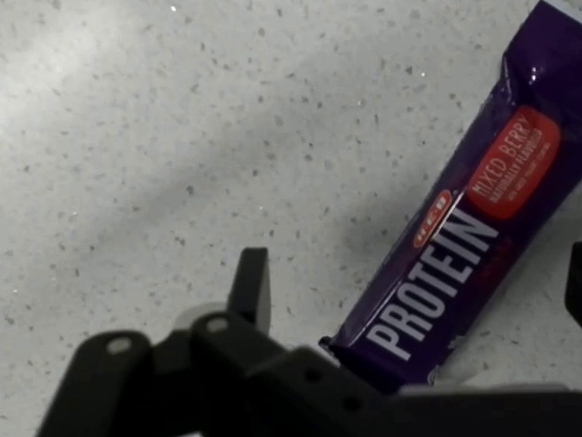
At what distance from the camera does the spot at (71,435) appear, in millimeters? ~86 mm
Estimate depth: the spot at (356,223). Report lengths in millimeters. ~201 mm
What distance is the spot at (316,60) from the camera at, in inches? ~7.3 in
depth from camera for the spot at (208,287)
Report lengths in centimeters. ~21.6 cm
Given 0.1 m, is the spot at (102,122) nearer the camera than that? nope
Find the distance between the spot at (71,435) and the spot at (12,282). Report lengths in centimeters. ~15.8 cm
